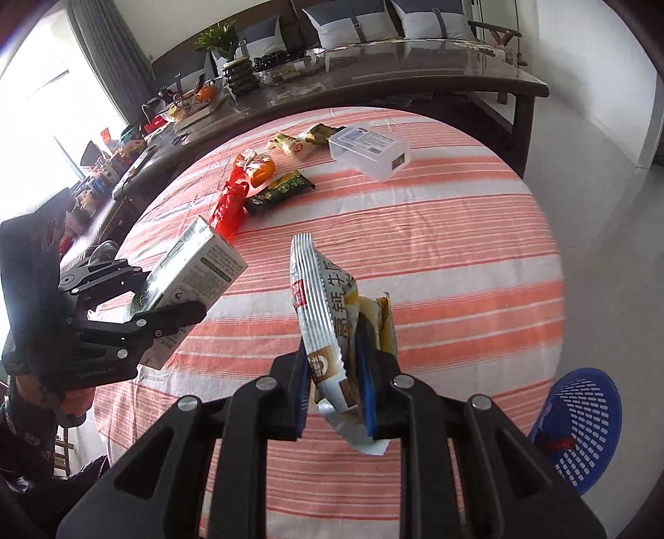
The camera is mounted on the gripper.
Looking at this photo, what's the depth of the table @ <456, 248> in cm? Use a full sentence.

From where the picture was taken, the table @ <456, 248> is about 20.7cm away.

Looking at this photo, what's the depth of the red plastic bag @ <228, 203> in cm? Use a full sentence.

From where the picture was taken, the red plastic bag @ <228, 203> is about 26.7cm away.

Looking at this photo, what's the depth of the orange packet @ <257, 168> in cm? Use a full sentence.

From where the picture was taken, the orange packet @ <257, 168> is about 29.8cm away.

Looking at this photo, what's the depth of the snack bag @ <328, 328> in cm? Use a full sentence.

From where the picture was taken, the snack bag @ <328, 328> is about 9.9cm away.

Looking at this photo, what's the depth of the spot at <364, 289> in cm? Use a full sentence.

From where the picture was taken, the spot at <364, 289> is about 20.9cm away.

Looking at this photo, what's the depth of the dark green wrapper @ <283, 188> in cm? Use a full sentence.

From where the picture was taken, the dark green wrapper @ <283, 188> is about 28.4cm away.

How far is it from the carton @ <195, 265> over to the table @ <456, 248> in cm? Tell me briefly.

Straight-line distance, the carton @ <195, 265> to the table @ <456, 248>: 20.9cm.

